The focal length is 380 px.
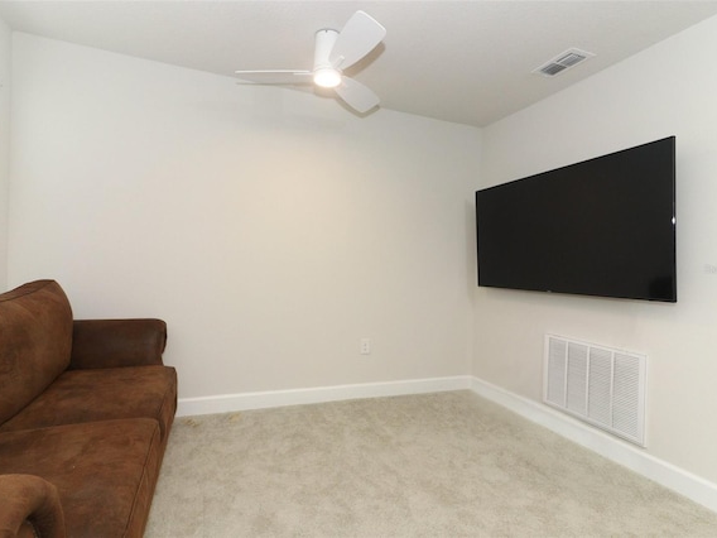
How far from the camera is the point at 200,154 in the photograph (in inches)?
109

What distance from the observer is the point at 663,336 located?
2182mm

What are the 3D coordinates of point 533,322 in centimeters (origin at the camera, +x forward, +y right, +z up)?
(303, 137, -42)

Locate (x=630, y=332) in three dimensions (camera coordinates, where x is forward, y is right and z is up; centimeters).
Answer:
(234, 164, -38)

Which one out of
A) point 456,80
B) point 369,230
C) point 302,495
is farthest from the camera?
point 369,230

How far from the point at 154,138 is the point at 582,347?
330cm

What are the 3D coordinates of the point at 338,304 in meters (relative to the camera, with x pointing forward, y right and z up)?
(3.19, -0.17, -0.30)

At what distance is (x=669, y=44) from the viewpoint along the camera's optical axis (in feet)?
7.16

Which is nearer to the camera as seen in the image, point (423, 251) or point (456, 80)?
point (456, 80)

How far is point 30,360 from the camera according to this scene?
1.63 metres

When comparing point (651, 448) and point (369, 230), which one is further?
point (369, 230)

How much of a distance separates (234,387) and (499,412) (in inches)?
82.8

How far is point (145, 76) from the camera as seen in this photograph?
8.60ft

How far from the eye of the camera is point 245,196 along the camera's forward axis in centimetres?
289

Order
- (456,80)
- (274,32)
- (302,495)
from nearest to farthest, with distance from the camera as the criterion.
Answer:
(302,495), (274,32), (456,80)

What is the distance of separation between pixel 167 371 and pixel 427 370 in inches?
86.7

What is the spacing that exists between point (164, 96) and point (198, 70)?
320 millimetres

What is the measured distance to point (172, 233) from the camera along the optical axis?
8.86 feet

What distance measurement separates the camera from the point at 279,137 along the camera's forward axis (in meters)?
2.98

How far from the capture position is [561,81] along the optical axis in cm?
272

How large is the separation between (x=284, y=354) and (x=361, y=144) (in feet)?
6.13

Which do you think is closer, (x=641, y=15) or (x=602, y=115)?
(x=641, y=15)

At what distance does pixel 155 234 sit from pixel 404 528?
238 cm
